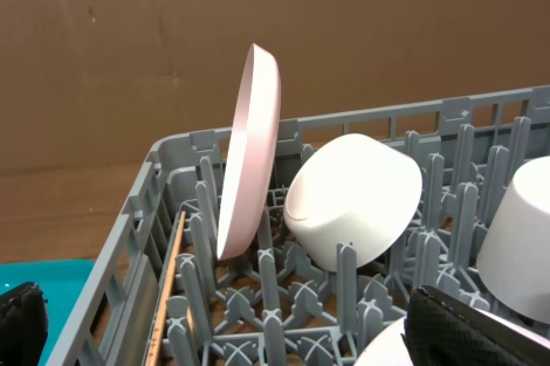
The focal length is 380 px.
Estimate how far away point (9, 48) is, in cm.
59.7
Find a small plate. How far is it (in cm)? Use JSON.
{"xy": [258, 104], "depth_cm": 24.5}
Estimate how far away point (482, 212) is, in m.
0.355
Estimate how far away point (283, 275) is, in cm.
33.9
